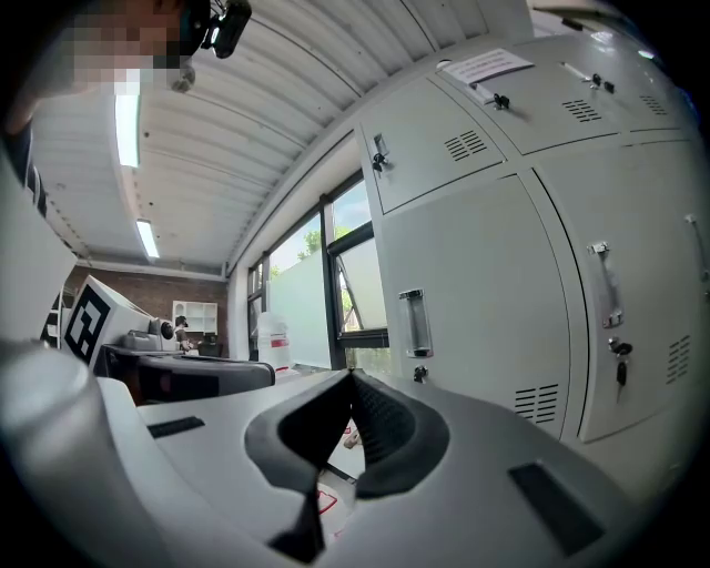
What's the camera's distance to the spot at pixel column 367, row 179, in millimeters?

~379 millimeters

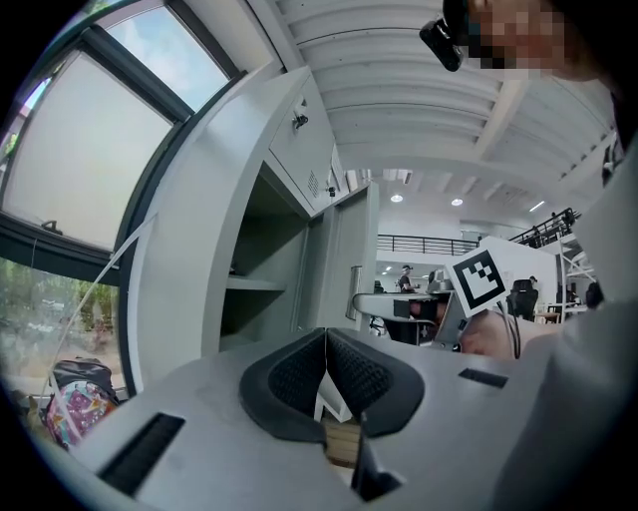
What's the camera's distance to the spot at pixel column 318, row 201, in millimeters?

~489 millimeters

